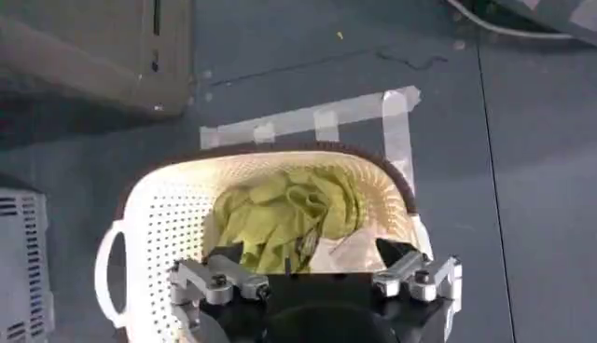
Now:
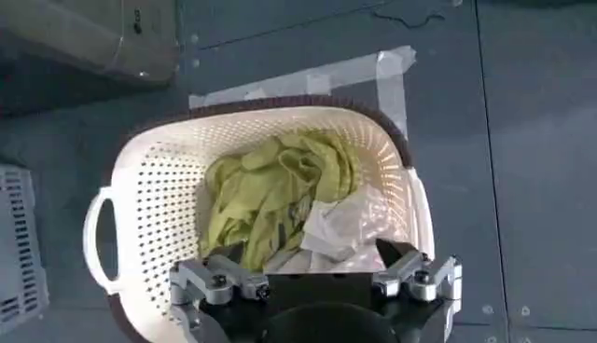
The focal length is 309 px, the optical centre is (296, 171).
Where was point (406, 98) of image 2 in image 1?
[411, 136]
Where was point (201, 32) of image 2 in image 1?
[214, 68]
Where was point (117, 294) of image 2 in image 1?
[123, 328]
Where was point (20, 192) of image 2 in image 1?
[34, 216]
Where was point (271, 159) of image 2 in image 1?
[279, 194]
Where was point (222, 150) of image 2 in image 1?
[231, 182]
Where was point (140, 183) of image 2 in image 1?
[151, 215]
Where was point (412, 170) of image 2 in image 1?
[416, 217]
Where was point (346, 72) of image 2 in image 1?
[353, 109]
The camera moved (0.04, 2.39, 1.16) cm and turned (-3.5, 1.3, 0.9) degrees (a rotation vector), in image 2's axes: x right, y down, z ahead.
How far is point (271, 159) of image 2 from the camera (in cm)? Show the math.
Same point in image 1: (279, 194)
Lens distortion: small
Corrected for the turn = (279, 194) rotated by (3.5, -1.3, -0.9) degrees = (272, 175)
Disparity in y = 175 − 159 = 16 px
Pixels from centre = 175 − 171 = 4 px
Depth = (focal length × move down − pixels from centre × move ahead) ÷ disparity = (309 × 2.39 − 4 × 1.16) ÷ 16 = (738.51 − 4.64) ÷ 16 = 733.87 ÷ 16 = 45.9 cm
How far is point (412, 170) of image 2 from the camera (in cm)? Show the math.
Same point in image 1: (416, 217)
Lens distortion: small
Corrected for the turn = (416, 217) rotated by (3.5, -1.3, -0.9) degrees = (408, 196)
Disparity in y = 196 − 170 = 26 px
Pixels from centre = 196 − 171 = 25 px
Depth = (focal length × move down − pixels from centre × move ahead) ÷ disparity = (309 × 2.39 − 25 × 1.16) ÷ 26 = (738.51 − 29) ÷ 26 = 709.51 ÷ 26 = 27.3 cm
